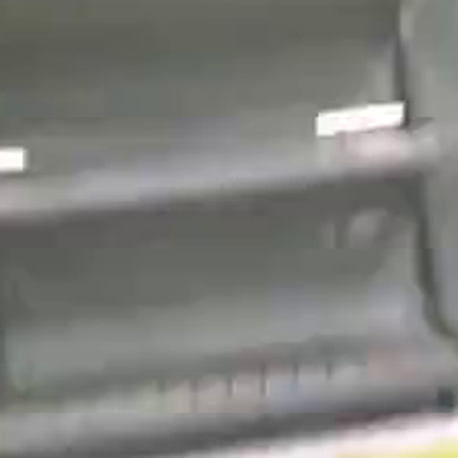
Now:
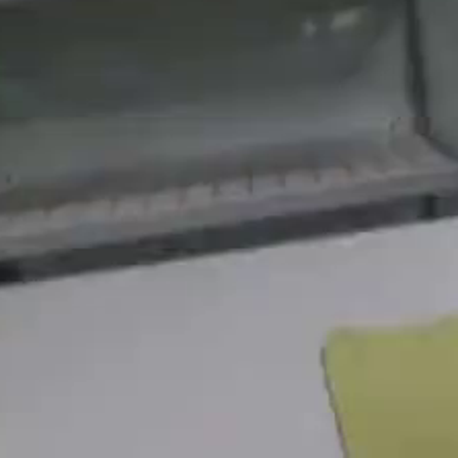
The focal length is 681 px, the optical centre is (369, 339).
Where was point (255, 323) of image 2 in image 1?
out of view
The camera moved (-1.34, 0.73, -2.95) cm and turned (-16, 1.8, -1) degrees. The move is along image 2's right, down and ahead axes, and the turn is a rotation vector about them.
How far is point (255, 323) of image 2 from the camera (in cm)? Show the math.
Match in image 1: out of view, so can't triangulate
Estimated depth ~ 52.1 cm
